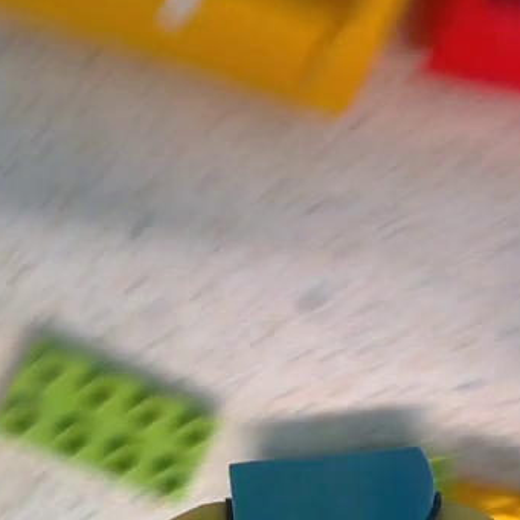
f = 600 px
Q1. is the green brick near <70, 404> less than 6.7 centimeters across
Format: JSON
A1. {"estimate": true}

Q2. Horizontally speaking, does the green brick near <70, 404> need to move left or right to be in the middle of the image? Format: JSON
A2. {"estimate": "right"}

